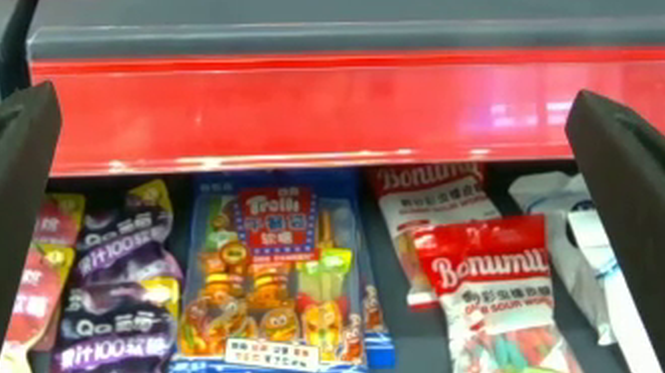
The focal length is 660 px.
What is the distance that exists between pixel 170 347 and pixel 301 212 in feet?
0.552

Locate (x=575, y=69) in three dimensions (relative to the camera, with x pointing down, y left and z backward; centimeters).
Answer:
(-4.2, -8.5, -23.9)

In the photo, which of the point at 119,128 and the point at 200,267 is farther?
the point at 200,267

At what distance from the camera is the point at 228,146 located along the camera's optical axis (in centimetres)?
23.4

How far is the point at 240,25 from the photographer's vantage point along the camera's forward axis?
0.745ft

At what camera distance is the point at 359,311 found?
51.8 cm

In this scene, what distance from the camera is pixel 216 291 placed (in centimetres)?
53.4

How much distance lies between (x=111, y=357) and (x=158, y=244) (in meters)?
0.096

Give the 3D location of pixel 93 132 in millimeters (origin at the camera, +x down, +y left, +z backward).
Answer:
(-19, 84, -224)

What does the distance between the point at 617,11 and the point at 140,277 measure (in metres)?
0.412

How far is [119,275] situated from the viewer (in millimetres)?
536

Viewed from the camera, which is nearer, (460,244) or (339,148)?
(339,148)

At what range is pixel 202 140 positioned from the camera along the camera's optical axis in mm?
231

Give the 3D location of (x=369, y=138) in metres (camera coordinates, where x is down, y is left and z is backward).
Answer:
(-0.018, -0.013, -0.240)

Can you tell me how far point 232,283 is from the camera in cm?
53.6

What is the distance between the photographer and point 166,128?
0.745 feet

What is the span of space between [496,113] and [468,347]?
342mm

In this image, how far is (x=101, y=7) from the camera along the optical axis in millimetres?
229

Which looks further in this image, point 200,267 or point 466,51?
point 200,267

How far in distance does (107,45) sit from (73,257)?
367mm
